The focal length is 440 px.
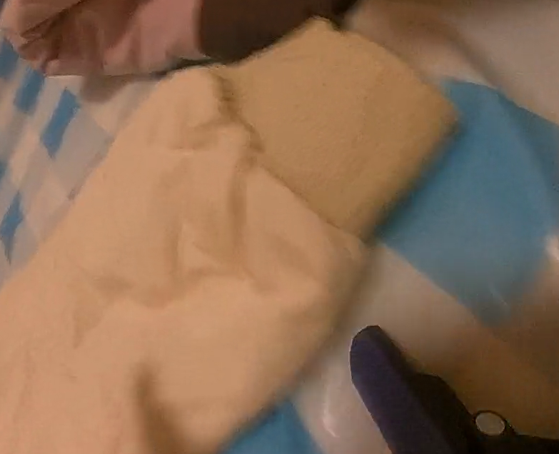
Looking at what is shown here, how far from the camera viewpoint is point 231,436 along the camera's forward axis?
0.423 feet

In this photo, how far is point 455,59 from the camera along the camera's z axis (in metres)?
0.12

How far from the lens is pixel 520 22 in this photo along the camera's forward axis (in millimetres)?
100

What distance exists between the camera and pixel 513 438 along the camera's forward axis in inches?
2.66

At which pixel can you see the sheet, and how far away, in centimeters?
[476, 191], 11.0 centimeters

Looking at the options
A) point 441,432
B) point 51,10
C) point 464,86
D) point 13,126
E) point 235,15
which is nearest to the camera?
point 441,432

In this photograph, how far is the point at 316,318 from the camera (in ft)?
0.40

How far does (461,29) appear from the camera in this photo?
12.1 centimetres

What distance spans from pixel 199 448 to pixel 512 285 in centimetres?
10.7

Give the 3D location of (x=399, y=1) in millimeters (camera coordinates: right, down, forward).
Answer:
(49, -82, 146)

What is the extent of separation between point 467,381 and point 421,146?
64mm

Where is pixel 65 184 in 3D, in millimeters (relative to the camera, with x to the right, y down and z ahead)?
(-161, -32, 304)

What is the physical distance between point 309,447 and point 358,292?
4.6 centimetres

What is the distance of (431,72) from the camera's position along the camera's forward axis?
0.13 m

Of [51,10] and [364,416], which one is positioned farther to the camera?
[51,10]

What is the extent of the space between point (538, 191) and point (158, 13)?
0.21 metres

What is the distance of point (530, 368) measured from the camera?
8.7 centimetres

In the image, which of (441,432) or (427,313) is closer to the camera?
(441,432)
